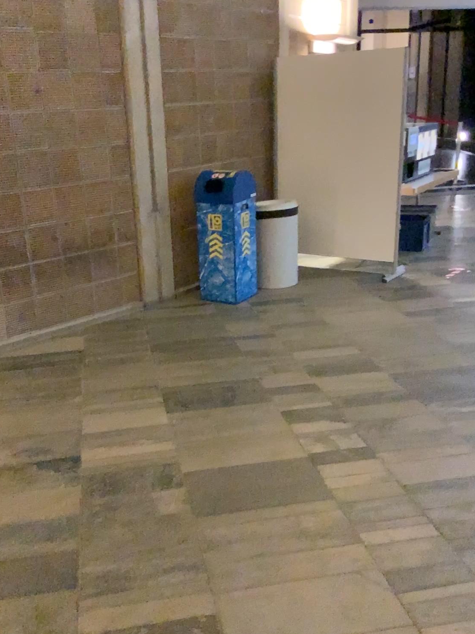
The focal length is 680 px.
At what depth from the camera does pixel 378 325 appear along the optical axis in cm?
492

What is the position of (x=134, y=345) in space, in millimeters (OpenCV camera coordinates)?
(-708, 194, 4666)

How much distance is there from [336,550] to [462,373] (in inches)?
73.9

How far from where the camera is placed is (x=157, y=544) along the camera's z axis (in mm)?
2569

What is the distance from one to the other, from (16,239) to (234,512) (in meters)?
2.76

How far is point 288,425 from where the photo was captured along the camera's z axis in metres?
3.50

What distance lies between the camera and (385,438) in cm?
333

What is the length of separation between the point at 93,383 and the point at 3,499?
4.10 ft

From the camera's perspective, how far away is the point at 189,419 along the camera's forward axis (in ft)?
11.8

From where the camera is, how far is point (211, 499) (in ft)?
9.39

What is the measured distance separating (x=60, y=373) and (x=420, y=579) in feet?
8.61

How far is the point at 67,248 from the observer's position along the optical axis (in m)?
4.95

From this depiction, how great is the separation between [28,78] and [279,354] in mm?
2473

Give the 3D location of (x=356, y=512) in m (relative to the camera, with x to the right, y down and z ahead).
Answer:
(0.48, 0.79, 2.75)

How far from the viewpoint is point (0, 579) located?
7.84 feet

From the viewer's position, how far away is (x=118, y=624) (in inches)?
85.1

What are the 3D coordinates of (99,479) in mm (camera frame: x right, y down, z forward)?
(-619, 731, 3020)
